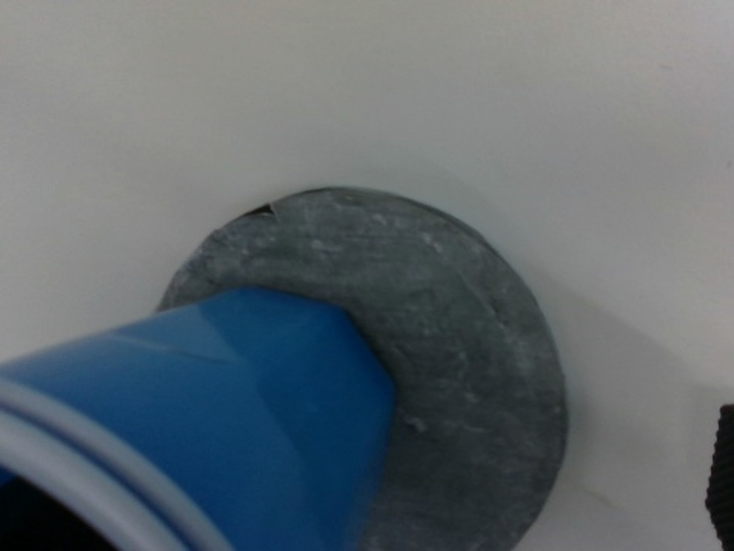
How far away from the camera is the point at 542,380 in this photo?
0.128 meters

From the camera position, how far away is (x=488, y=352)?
0.129 m

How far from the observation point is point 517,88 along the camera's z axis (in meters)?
0.120

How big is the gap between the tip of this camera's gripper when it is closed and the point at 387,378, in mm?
22

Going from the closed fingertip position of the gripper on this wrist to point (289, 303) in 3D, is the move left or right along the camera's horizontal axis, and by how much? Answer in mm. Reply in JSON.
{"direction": "left", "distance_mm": 28}

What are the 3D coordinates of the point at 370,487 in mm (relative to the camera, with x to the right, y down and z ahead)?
(1, 42, 136)

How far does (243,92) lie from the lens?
132 millimetres

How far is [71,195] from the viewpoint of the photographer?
0.477 ft

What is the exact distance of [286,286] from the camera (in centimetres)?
13.5

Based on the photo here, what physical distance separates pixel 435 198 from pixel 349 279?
2.2 cm

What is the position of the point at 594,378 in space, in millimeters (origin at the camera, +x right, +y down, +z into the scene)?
(42, 19, 127)

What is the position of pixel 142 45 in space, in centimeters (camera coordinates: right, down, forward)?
(-4.2, -4.4, 13.4)

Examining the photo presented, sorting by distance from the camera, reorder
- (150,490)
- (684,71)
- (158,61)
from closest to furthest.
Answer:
1. (150,490)
2. (684,71)
3. (158,61)

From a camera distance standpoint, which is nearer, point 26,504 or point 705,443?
point 26,504

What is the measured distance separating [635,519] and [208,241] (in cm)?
9.9

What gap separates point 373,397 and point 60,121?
8.3 centimetres

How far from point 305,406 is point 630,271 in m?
0.062

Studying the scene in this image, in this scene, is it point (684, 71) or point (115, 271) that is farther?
point (115, 271)

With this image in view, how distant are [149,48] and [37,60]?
0.96 inches

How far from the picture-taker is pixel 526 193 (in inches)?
4.84

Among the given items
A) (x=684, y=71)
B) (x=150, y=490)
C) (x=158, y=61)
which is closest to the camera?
(x=150, y=490)

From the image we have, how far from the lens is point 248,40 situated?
129 mm

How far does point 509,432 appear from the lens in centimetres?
13.1

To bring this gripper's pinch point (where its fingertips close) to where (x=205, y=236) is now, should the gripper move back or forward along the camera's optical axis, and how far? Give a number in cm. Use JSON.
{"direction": "forward", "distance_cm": 2.2}

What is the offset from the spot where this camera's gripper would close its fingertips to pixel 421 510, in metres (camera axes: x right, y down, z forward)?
(-0.002, 0.015, 0.021)

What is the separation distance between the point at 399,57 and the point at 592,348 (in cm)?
6.3

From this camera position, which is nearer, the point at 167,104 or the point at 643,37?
the point at 643,37
